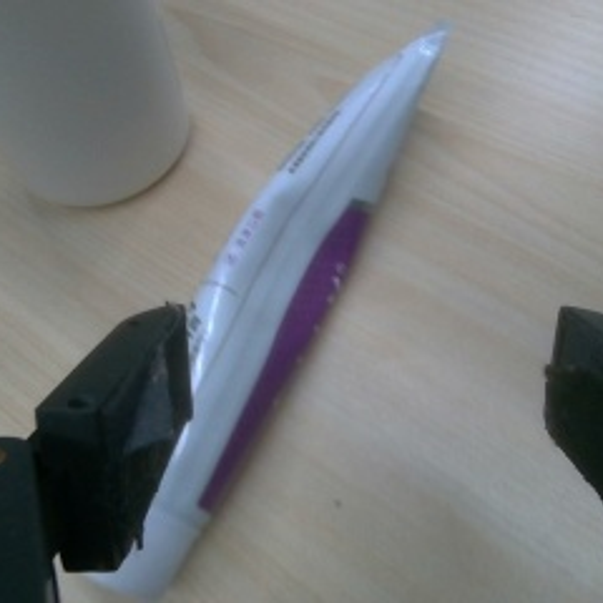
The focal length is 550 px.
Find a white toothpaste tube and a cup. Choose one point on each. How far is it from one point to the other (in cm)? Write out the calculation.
White toothpaste tube: at (265, 295), depth ≈ 15.3 cm
Cup: at (51, 69), depth ≈ 14.9 cm
Difference across the image ≈ 8.5 cm
Depth difference = 15.3 - 14.9 = 0.4 cm
Total distance = √(difference across the image² + depth difference²) = √(8.5² + 0.4²) = 8.5 cm
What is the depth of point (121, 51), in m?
0.159
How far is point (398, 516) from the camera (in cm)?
15.0
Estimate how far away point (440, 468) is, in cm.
15.5
